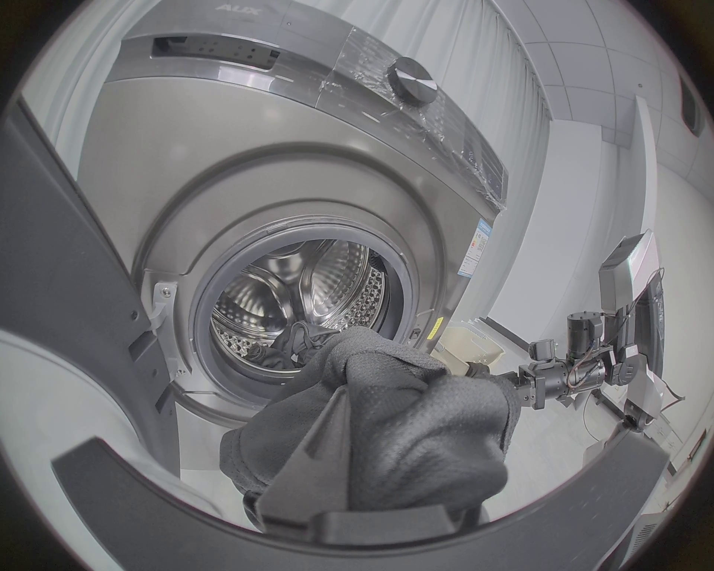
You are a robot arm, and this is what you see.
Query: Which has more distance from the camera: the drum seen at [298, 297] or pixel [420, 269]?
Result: The drum seen at [298, 297].
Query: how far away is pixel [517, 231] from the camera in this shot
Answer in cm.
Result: Approximately 162.2 centimeters.
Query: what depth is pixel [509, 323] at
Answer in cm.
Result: Approximately 190.7 centimeters.
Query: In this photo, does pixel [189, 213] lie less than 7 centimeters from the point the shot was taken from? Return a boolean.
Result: False
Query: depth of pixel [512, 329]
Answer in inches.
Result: Approximately 73.6 inches.
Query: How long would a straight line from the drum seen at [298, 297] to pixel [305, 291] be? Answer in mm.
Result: Approximately 28 millimeters.
